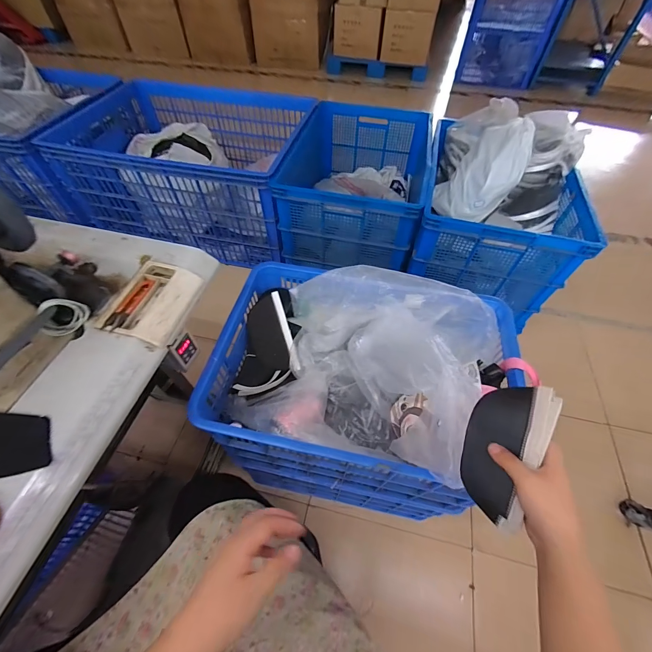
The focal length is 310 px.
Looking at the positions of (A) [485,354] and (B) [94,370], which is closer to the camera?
(B) [94,370]

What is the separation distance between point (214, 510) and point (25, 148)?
174.4 cm

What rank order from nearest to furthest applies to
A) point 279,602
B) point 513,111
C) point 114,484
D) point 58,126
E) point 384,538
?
point 279,602 → point 114,484 → point 384,538 → point 513,111 → point 58,126

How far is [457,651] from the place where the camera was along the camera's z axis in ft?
2.645

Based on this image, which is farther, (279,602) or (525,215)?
(525,215)

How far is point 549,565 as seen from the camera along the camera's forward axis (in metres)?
0.316

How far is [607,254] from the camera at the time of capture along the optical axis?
5.955ft

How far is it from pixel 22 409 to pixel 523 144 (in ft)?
4.951

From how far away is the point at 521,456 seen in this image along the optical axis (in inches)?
14.87

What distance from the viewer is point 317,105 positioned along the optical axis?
4.978 ft

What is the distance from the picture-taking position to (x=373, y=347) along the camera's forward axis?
2.436 ft

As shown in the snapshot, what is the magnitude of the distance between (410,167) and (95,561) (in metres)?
1.997

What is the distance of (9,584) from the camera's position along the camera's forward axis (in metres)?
0.315

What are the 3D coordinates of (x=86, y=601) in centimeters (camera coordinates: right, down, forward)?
(-64.0, 73.5, 82.7)

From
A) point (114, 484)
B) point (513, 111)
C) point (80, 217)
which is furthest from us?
point (80, 217)

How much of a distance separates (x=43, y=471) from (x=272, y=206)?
3.592ft

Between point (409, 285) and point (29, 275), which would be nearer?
point (29, 275)

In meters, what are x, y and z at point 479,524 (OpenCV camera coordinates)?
(0.462, 0.599, 0.932)

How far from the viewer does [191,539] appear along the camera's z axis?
0.473 m

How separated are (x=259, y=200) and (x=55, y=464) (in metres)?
1.088

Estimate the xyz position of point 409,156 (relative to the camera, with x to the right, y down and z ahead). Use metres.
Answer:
(0.435, -0.885, 1.617)

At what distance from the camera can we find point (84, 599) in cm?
82.7

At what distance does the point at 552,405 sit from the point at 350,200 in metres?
0.980
